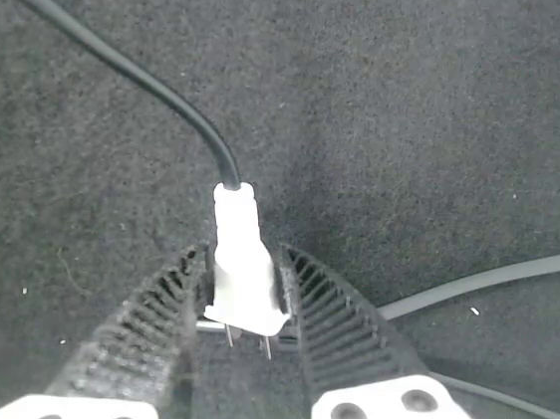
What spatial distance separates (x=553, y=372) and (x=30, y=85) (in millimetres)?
211

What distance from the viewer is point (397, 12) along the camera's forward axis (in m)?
0.16

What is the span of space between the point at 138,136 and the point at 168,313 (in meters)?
0.08

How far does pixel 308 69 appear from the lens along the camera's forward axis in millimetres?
160

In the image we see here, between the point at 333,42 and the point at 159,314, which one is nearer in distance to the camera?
the point at 159,314

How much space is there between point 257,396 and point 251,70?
117mm

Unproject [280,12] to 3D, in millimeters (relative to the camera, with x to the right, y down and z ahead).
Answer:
(0, -70, 159)

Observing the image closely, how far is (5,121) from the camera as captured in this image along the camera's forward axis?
165mm

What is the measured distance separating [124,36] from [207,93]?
36 millimetres

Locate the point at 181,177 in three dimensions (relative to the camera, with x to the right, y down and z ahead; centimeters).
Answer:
(-3.6, -1.2, 16.4)

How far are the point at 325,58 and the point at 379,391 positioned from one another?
0.12 metres

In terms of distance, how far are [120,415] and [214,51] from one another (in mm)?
125

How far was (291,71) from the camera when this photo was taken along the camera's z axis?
16.1cm

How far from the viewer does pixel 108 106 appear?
0.16 metres

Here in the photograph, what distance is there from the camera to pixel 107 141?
164mm

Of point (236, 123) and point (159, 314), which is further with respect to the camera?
point (236, 123)

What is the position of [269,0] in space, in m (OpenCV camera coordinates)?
(-0.004, -0.074, 0.159)

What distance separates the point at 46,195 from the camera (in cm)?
16.6

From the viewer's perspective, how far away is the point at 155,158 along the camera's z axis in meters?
0.16

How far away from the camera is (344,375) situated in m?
0.09
